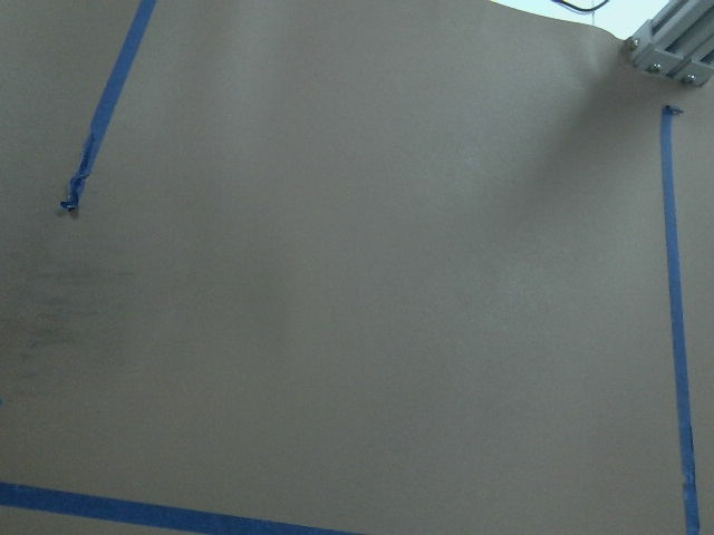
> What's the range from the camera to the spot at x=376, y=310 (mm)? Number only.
313
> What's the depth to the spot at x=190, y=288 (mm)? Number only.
294
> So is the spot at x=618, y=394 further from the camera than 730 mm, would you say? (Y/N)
N
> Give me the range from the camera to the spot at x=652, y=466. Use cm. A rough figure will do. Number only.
32
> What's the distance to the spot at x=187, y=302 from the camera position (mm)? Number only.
291
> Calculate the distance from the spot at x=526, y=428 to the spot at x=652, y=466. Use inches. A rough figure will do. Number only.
3
